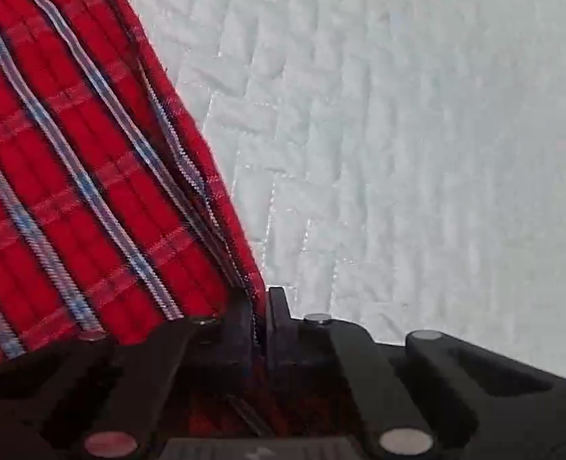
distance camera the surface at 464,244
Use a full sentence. The image puts the surface at 464,244 at a depth of 24.0 centimeters.
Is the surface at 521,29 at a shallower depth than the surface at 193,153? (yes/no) no
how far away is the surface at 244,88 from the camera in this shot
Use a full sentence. Relative to the camera, the surface at 244,88 sits at a depth of 20.2 centimeters.
